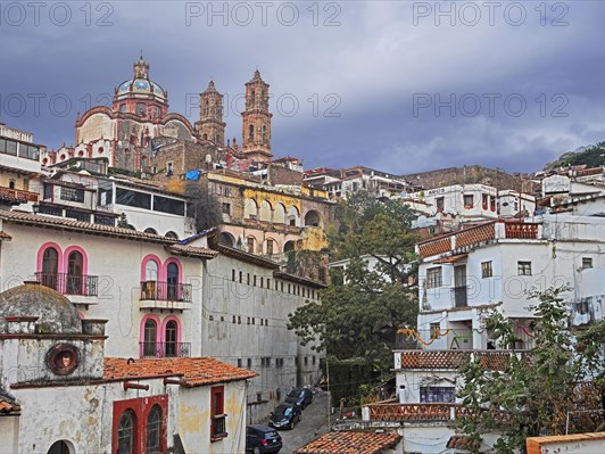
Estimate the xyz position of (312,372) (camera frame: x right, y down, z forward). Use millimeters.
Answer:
(659, 9940, 52912)

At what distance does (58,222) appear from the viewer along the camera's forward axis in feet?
95.8

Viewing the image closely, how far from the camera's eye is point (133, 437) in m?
21.4

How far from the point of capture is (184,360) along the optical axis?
28.3 meters

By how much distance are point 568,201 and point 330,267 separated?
2412cm

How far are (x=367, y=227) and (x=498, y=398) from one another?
90.5 feet

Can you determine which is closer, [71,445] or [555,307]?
[71,445]

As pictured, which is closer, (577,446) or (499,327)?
(577,446)

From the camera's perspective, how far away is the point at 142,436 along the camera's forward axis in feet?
70.6

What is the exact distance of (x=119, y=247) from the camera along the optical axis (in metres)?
31.7

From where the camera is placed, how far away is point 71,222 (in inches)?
1195

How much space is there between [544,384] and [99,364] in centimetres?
1152

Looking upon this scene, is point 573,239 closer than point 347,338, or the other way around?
point 573,239

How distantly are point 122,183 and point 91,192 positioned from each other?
232 centimetres

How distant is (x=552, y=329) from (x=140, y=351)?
17.6m

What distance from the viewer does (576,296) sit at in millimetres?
31285

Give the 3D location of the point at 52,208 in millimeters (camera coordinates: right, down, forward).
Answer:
(-16392, -1194, 50756)

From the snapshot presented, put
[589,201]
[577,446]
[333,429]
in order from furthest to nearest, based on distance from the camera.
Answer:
[589,201], [333,429], [577,446]

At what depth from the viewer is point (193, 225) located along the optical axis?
206 feet

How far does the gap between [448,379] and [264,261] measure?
18.4 meters

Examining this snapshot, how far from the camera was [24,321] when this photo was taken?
1839 centimetres

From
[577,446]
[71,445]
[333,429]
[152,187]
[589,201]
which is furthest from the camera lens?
[152,187]

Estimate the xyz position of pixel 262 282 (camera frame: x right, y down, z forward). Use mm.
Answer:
(-2391, 3300, 45859)
